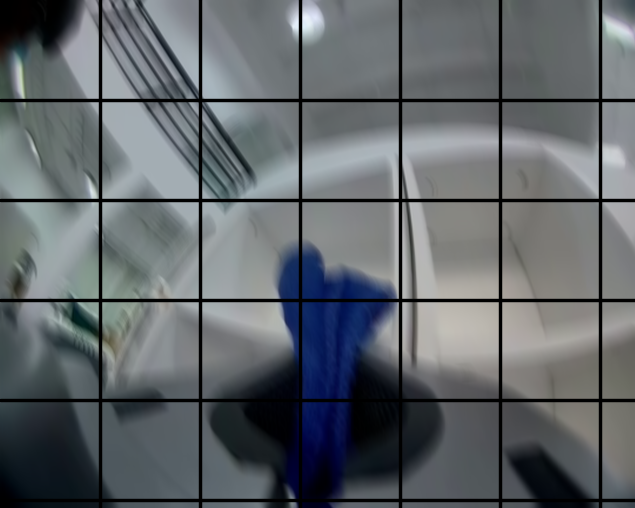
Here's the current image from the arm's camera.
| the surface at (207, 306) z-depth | 35.4 centimetres |
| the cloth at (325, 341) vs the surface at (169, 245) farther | the surface at (169, 245) |
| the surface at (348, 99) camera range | 265.9 centimetres |
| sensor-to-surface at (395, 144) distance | 106.6 centimetres |
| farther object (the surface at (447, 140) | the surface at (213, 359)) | the surface at (447, 140) |
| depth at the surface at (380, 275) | 43.6 centimetres |
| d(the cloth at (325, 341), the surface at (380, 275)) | 39.2 centimetres |
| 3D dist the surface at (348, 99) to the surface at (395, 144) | 260.4 centimetres |
